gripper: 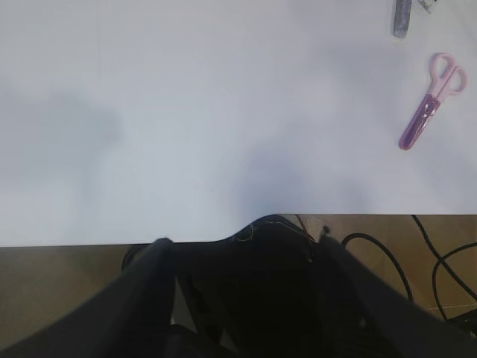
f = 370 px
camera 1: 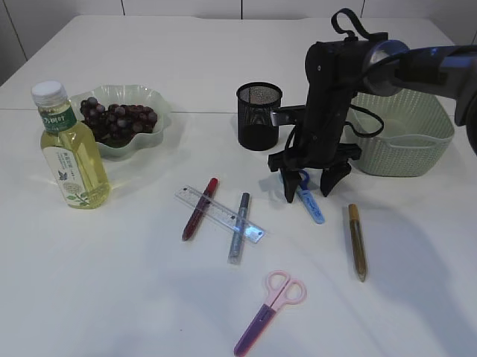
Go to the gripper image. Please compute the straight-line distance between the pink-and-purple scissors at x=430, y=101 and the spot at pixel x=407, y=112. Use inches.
1.2 in
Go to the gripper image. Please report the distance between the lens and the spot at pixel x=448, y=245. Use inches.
58.0 in
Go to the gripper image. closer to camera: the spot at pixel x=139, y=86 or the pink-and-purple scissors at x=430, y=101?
The spot at pixel x=139, y=86
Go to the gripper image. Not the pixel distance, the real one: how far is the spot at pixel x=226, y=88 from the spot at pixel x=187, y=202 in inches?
4.4 in
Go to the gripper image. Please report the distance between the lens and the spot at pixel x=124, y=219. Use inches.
12.4 in
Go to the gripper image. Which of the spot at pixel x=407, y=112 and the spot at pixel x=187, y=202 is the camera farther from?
The spot at pixel x=407, y=112
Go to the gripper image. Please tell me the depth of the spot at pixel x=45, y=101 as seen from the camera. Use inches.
11.8 in
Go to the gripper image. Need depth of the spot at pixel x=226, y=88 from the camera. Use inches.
13.6 in
